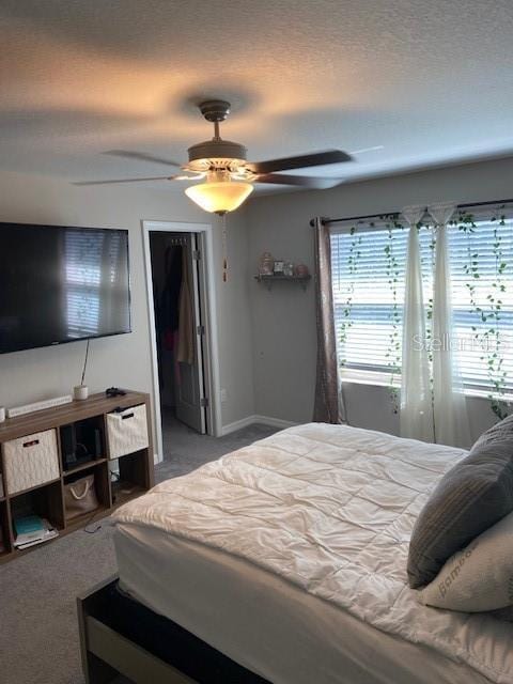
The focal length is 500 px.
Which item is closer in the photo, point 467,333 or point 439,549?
point 439,549

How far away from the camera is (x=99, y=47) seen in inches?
61.9

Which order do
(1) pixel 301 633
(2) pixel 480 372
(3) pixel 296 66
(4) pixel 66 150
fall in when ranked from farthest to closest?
(2) pixel 480 372, (4) pixel 66 150, (3) pixel 296 66, (1) pixel 301 633

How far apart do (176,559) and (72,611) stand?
1081mm

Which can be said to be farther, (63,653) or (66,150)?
(66,150)

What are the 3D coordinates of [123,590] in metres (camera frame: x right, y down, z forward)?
(-0.55, 1.02, 2.05)

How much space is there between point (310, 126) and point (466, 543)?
2.04m

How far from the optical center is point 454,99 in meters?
2.23

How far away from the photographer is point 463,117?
98.9 inches

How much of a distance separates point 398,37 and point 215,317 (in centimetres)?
355

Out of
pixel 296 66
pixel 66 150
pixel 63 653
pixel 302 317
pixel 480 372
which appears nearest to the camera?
pixel 296 66

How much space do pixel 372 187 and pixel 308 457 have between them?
105 inches

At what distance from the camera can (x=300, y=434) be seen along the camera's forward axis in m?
2.96

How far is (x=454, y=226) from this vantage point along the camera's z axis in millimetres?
3877

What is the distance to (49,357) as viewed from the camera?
11.8ft

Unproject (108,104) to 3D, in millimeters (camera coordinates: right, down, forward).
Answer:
(-615, -987, 2078)

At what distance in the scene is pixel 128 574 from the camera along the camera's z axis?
6.64 ft

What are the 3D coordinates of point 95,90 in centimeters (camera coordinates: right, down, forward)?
(-62, -96, 192)

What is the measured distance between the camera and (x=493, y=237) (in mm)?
3721

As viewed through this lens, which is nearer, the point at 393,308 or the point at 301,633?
the point at 301,633

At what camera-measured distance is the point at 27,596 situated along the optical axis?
2.66 m

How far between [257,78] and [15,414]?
2545 millimetres

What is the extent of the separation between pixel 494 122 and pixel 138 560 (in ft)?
9.02
